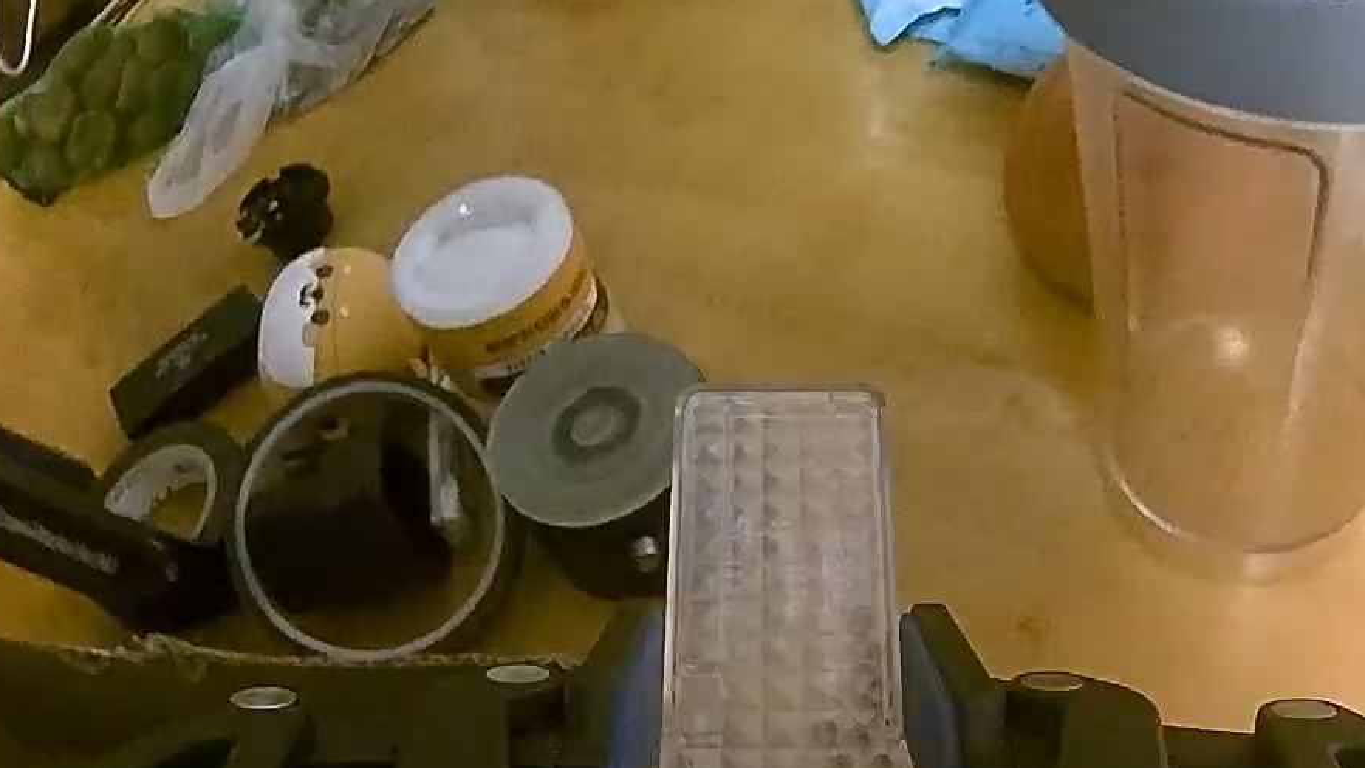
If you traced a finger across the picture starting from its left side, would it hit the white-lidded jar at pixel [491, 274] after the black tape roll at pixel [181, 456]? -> yes
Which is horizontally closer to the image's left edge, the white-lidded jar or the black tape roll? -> the black tape roll
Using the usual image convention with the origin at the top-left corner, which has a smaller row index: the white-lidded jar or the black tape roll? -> the white-lidded jar
